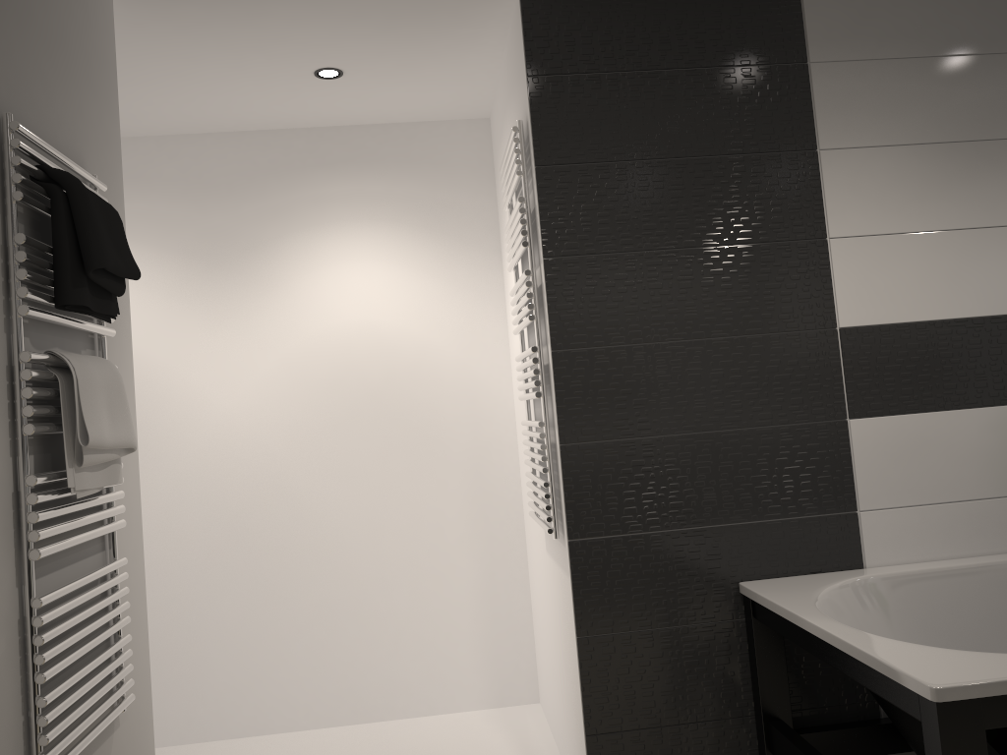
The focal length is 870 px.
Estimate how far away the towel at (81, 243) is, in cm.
192.5
